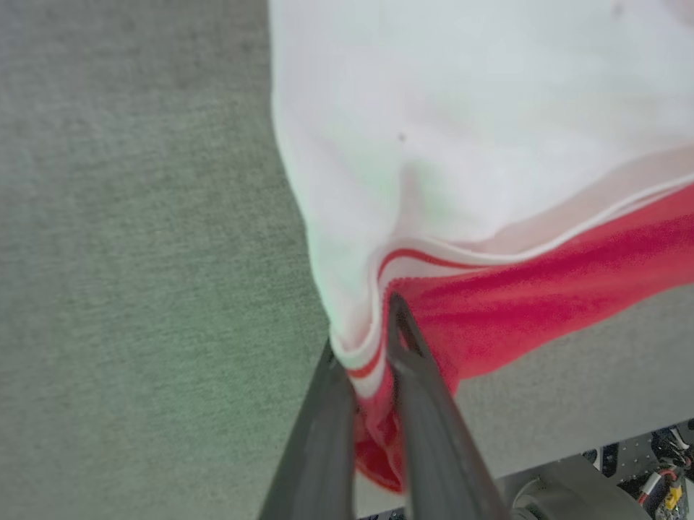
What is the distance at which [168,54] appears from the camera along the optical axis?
0.08 metres

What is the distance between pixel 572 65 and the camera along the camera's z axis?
0.269 feet

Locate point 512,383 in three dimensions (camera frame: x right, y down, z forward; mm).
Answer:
(60, 44, 124)

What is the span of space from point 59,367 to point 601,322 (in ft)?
0.55

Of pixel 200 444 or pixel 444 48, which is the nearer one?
pixel 444 48

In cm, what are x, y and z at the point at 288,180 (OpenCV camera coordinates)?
(-1.5, -2.0, 9.2)

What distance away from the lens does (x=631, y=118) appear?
0.291ft

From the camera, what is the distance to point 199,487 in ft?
0.39

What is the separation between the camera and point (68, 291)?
0.10 m

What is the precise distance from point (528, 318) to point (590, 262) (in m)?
0.03

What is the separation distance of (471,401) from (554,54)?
11.1 centimetres

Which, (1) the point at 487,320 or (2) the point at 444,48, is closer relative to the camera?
(2) the point at 444,48

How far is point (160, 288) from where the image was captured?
0.323 feet

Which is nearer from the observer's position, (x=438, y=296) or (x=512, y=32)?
(x=512, y=32)

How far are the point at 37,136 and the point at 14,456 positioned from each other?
0.10 meters

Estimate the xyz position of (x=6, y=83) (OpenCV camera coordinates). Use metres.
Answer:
(-0.080, -0.041, 0.083)

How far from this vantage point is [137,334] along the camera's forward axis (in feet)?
0.33

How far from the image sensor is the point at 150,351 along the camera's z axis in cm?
10.4

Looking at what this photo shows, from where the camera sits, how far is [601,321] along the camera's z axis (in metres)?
0.11

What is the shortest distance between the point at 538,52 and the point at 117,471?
0.560 feet

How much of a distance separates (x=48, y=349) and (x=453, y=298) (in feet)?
0.37
